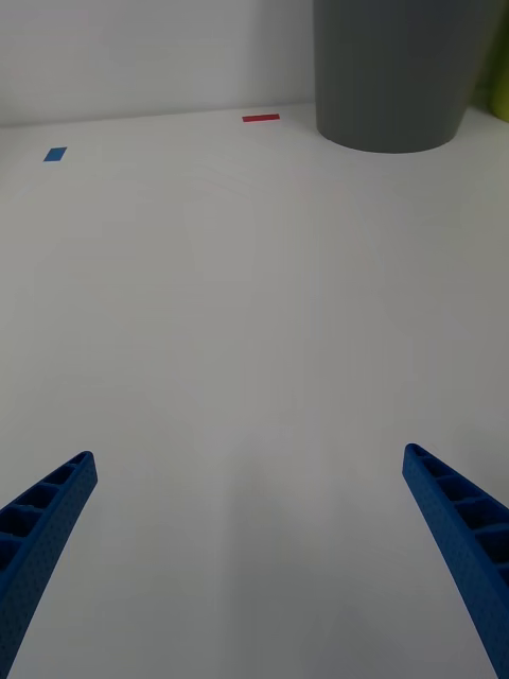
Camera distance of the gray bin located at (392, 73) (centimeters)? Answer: 37.6 cm.
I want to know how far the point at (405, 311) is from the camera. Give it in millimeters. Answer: 262 mm.
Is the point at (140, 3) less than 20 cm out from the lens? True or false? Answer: False.
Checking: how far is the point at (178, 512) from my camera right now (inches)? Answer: 7.2 in.
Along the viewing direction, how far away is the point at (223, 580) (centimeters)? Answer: 16.2 cm.
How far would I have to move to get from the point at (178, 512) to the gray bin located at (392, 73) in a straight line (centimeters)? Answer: 40.6 cm.
